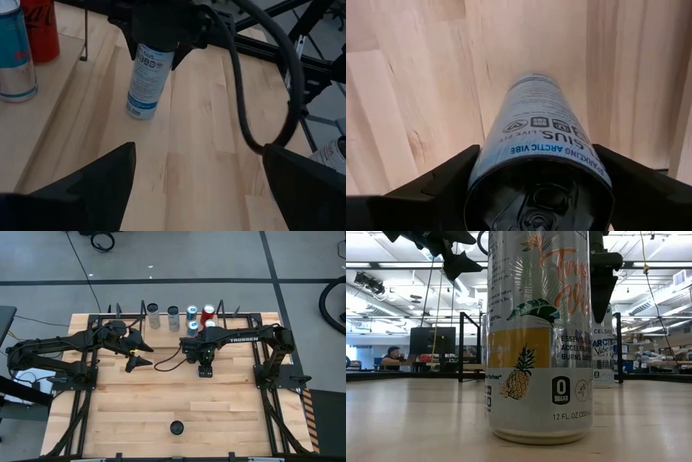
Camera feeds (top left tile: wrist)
Question: How far the fingers are from the red can at pixel (34, 20) in cm? Number only.
Answer: 32.9

